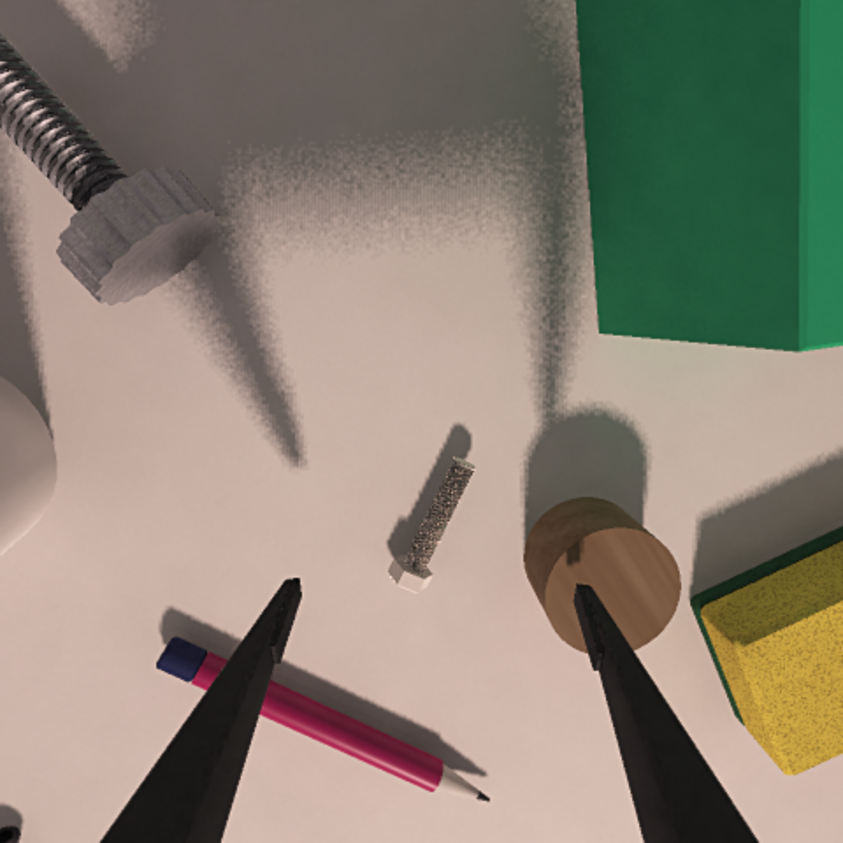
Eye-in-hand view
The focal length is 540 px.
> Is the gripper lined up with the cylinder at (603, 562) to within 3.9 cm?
no
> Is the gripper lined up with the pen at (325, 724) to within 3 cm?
no
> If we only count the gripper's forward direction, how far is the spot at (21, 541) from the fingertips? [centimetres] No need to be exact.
Roughly 2 cm ahead of the tips.
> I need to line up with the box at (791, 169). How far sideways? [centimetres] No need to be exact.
6 cm right, roughly.
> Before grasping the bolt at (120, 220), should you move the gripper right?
no
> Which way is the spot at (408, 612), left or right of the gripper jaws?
left
